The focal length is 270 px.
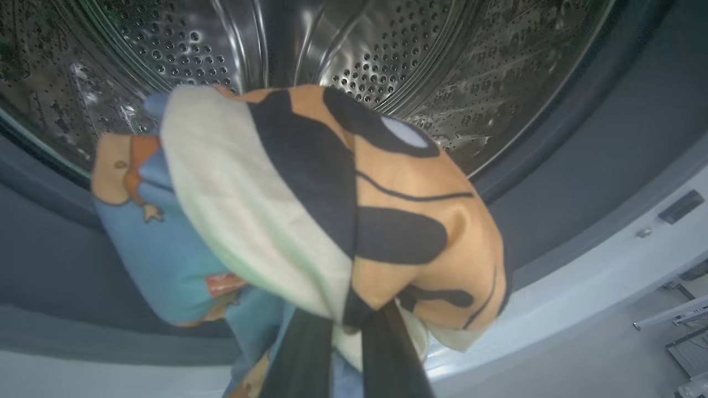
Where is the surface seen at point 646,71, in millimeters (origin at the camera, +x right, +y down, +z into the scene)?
(139, -57, 118)

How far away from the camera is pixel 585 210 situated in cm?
13.9

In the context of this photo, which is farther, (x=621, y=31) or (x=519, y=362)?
(x=519, y=362)

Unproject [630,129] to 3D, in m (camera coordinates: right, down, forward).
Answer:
(0.136, -0.031, 0.125)

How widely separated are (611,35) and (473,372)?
0.244 metres

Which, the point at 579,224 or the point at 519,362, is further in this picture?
the point at 519,362

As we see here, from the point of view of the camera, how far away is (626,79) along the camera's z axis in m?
0.128

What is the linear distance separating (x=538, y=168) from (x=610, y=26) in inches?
3.32

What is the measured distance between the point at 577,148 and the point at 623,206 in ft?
0.140

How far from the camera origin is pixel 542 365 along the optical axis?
202 mm

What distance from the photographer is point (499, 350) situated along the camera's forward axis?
0.202 metres

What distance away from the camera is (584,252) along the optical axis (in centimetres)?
13.3

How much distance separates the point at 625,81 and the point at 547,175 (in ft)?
0.200

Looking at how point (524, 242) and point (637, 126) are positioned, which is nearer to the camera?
point (637, 126)

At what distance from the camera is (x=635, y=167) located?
121 mm

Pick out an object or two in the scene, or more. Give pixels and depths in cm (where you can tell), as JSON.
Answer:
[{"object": "perforated steel drum", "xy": [386, 50]}, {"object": "grey rubber gasket", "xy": [559, 182], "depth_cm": 15.7}]

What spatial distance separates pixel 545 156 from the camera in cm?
17.1

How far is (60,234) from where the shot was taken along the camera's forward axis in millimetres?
128
